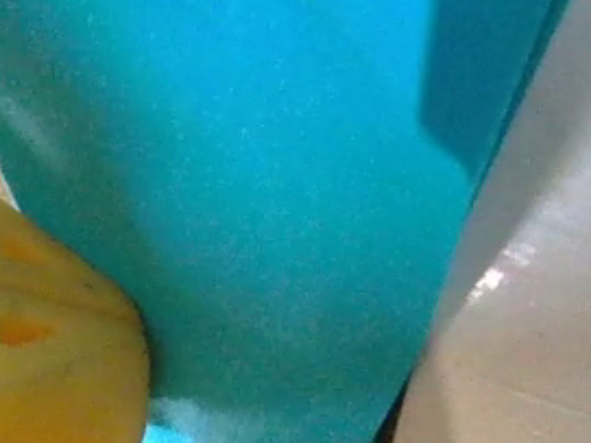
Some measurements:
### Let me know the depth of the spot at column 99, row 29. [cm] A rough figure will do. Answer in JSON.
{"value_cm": 7}

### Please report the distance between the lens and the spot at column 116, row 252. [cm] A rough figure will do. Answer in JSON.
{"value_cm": 8}

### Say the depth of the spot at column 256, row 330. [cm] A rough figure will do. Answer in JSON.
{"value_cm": 7}

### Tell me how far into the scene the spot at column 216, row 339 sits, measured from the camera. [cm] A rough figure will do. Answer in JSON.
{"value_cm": 7}

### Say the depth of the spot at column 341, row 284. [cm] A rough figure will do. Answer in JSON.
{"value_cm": 6}

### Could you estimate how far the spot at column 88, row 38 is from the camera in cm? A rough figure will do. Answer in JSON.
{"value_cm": 7}

